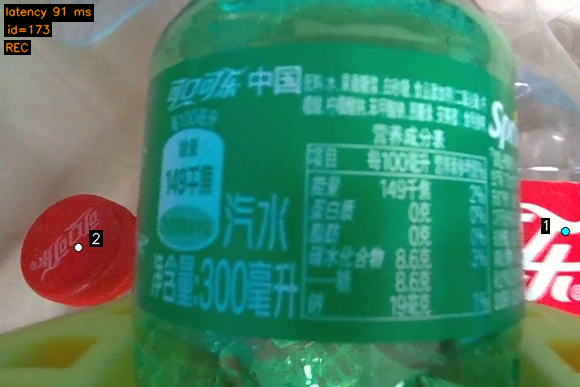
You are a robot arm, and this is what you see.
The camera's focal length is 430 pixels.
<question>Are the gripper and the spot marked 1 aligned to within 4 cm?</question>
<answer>Nope.</answer>
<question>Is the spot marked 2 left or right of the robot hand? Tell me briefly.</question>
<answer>Left, as far as I can tell.</answer>
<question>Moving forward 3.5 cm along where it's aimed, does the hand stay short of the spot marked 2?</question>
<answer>Nope.</answer>
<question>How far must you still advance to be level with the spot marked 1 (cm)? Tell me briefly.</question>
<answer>1 cm forward.</answer>
